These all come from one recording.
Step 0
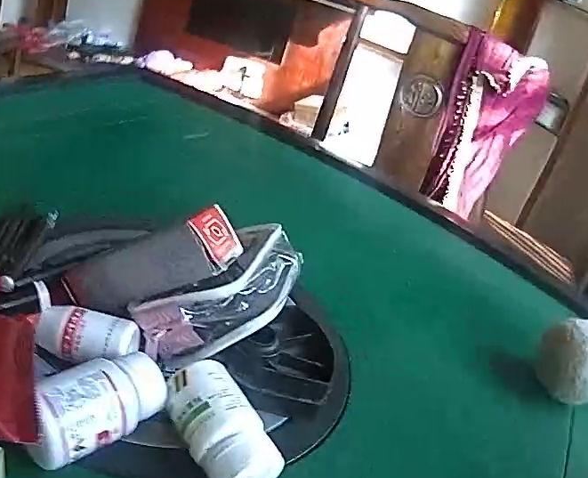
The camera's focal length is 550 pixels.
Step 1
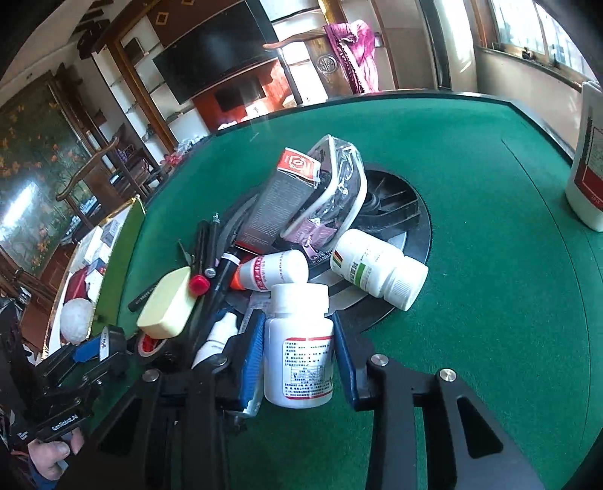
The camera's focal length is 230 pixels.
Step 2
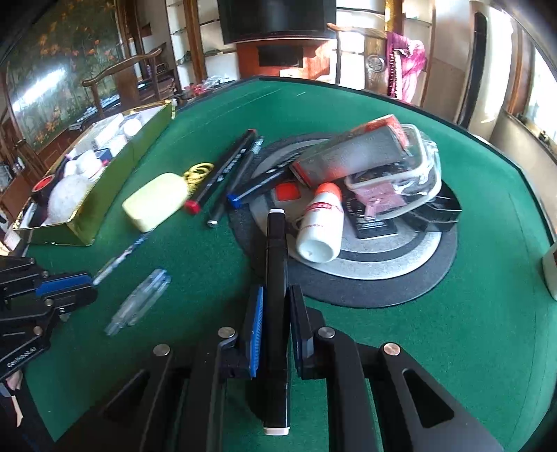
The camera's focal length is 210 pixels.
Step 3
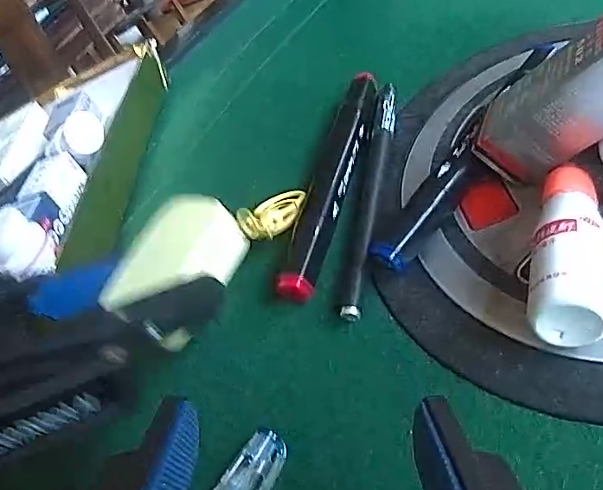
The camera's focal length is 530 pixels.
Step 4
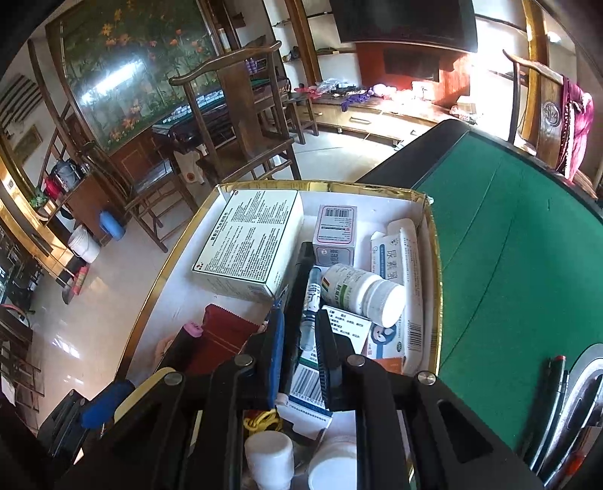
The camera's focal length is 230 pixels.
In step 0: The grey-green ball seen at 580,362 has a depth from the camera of 370 mm.
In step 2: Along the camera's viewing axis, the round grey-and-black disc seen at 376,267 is 141 mm out.
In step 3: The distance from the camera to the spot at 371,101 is 284 mm.
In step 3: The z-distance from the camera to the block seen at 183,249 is 211 mm.
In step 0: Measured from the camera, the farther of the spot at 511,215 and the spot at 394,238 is the spot at 511,215.
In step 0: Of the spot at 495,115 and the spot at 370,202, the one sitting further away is the spot at 495,115.
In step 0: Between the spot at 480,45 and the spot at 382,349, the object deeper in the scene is the spot at 480,45.
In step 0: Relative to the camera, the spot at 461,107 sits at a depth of 1164 mm.
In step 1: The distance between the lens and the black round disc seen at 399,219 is 164 mm.
